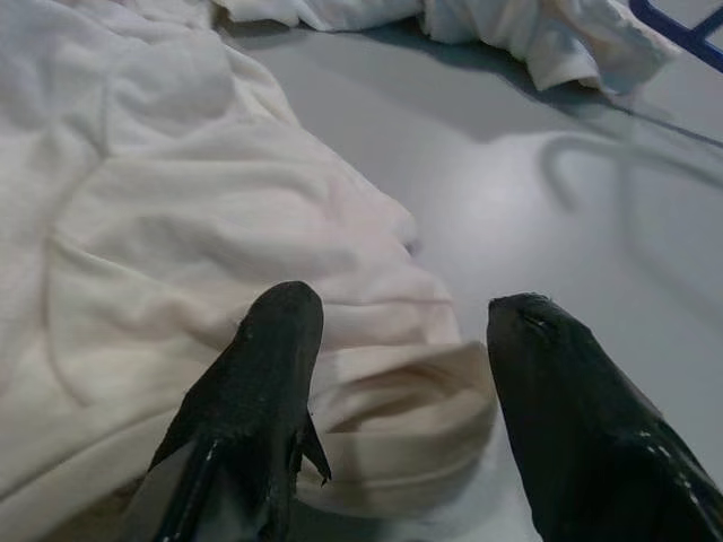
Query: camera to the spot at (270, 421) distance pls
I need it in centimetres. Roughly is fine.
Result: 6 cm.
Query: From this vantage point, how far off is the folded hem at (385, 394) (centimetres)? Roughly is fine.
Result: 11 cm.
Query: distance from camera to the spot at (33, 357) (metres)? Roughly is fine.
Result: 0.11 m.
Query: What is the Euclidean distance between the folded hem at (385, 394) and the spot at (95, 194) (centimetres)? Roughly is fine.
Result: 10 cm.
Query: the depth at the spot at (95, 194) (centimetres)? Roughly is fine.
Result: 13 cm.
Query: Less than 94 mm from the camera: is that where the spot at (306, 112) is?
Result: No.
